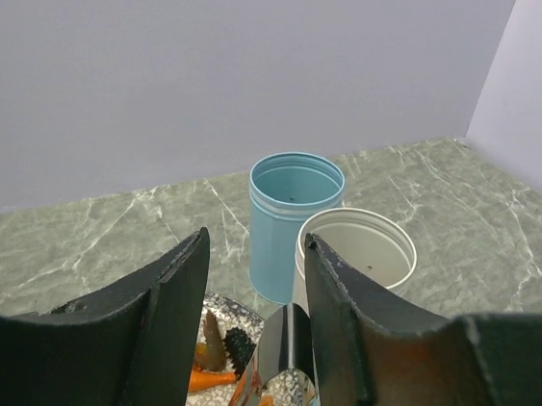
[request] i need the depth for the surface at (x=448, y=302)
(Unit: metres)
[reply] Depth: 0.48m.
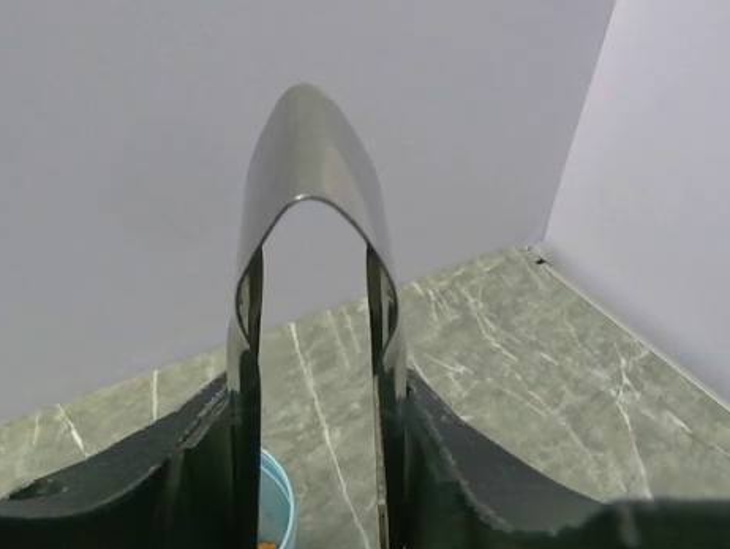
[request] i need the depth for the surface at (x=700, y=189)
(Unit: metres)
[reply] Depth: 0.64m.
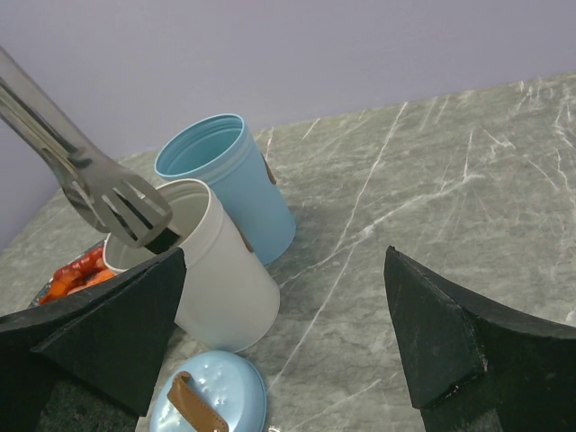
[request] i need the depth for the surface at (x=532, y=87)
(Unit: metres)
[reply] Depth: 0.49m.
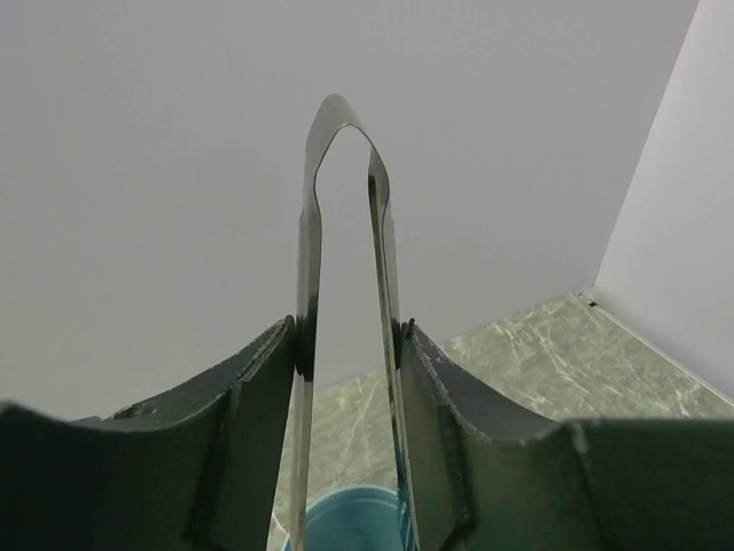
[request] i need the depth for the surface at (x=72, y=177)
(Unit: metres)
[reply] Depth: 0.33m.
